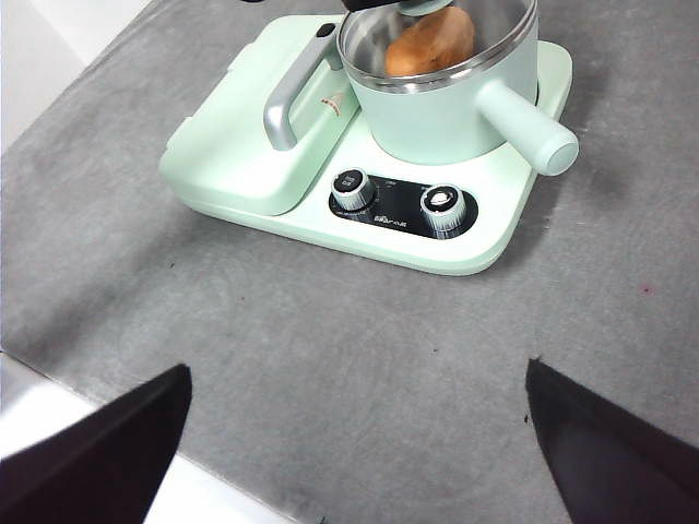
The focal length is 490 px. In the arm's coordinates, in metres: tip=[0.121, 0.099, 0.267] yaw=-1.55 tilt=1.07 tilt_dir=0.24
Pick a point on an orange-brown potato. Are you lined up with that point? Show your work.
Orange-brown potato: at (428, 45)
Spot straight below the gripper: below the image
Error right in the image ≈ 0.017 m
Error up in the image ≈ 0.317 m
Image right, in the arm's axes = (cos(yaw), sin(yaw)) = (cos(-1.55), sin(-1.55)) = (0.021, -1.000)
Image up, in the arm's axes = (-sin(yaw), cos(yaw)) = (1.000, 0.021)
Move = error right × image right + error up × image up = 0.017 × (0.021, -1.000) + 0.317 × (1.000, 0.021) = (0.317, -0.010) m
Goal = tip + move = (0.121, 0.099) + (0.317, -0.010) = (0.438, 0.089) m
Distance to move = √(0.317² + (-0.010)²) = 0.317 m
Lined up (within 0.02 m)? 0.317 ≥ 0.02, so no
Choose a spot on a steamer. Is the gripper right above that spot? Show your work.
Steamer: at (437, 104)
Spot straight below the gripper: below the image
Error right in the image ≈ 0.016 m
Error up in the image ≈ 0.266 m
Image right, in the arm's axes = (cos(yaw), sin(yaw)) = (cos(-1.55), sin(-1.55)) = (0.021, -1.000)
Image up, in the arm's axes = (-sin(yaw), cos(yaw)) = (1.000, 0.021)
Move = error right × image right + error up × image up = 0.016 × (0.021, -1.000) + 0.266 × (1.000, 0.021) = (0.266, -0.010) m
Goal = tip + move = (0.121, 0.099) + (0.266, -0.010) = (0.387, 0.089) m
Distance to move = √(0.266² + (-0.010)²) = 0.266 m
Lined up (within 0.02 m)? 0.266 ≥ 0.02, so no
